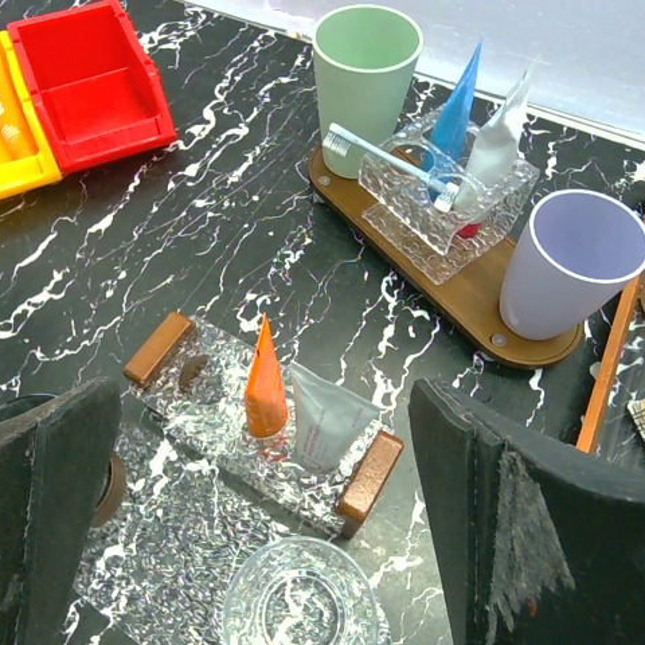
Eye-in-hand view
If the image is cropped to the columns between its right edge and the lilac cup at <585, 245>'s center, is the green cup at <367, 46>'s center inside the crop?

No.

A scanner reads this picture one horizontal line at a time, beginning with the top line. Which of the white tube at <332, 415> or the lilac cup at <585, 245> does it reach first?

The lilac cup.

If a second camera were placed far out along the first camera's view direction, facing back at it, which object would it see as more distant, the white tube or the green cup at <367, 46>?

The white tube.

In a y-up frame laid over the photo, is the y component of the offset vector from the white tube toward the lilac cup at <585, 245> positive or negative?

Positive.

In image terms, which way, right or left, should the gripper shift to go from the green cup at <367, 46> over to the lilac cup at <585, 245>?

Right.

